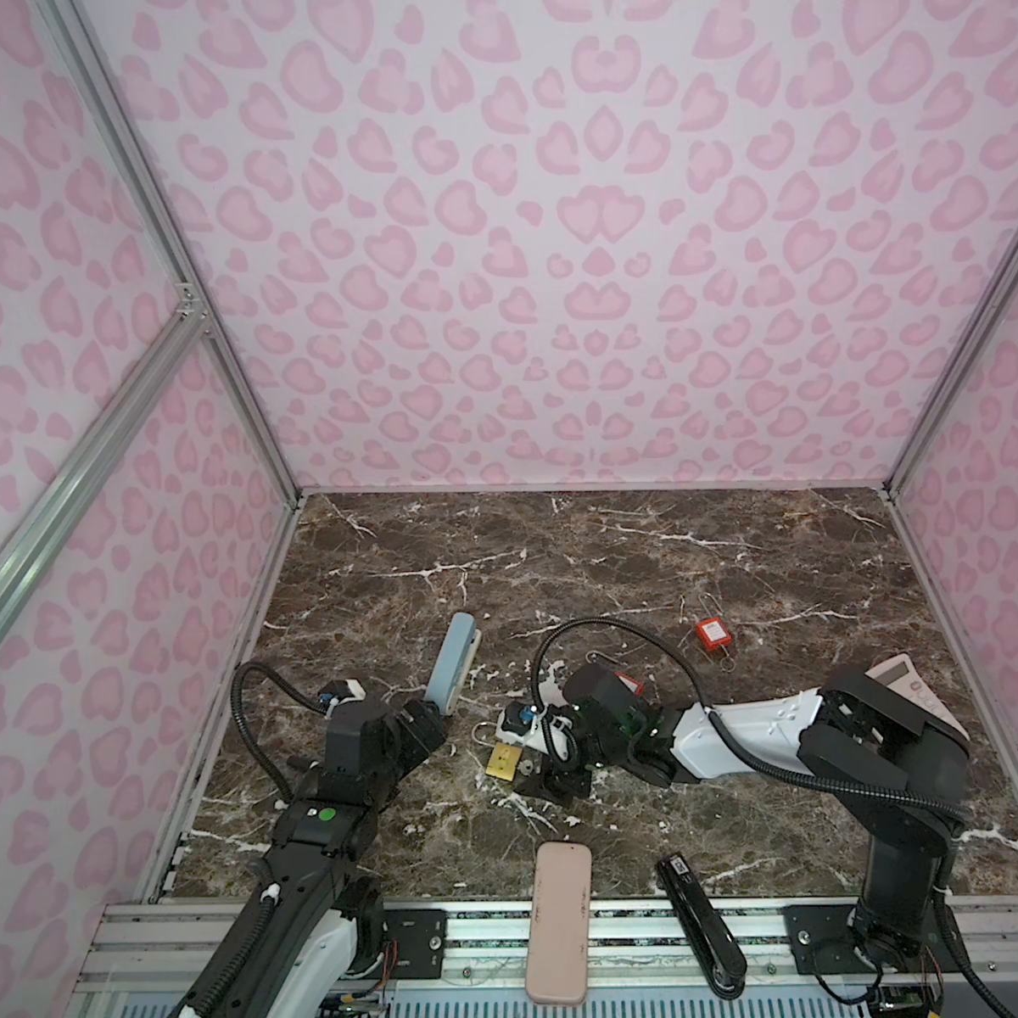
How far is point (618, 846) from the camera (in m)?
0.82
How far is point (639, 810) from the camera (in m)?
0.85
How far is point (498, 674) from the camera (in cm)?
98.0
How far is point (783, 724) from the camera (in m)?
0.54
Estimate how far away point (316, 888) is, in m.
0.55
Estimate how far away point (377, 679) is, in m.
0.97
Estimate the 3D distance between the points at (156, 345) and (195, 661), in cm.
46.3
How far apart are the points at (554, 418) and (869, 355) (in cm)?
53.9
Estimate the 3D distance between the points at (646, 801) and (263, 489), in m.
0.88
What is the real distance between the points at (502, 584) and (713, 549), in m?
0.38
